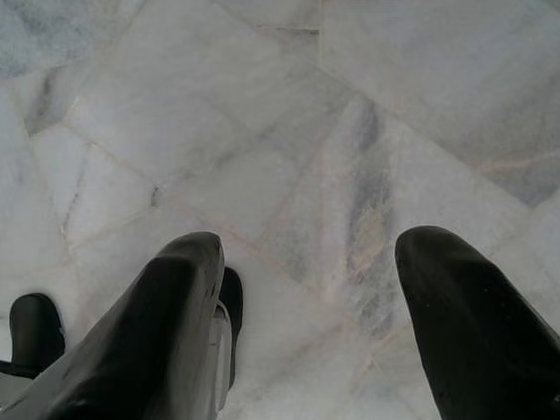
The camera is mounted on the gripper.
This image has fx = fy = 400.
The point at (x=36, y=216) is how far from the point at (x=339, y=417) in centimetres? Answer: 58cm
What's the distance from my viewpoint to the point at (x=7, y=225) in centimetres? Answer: 64cm
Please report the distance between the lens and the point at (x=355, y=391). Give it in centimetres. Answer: 64cm
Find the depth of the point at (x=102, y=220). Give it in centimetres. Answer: 65cm
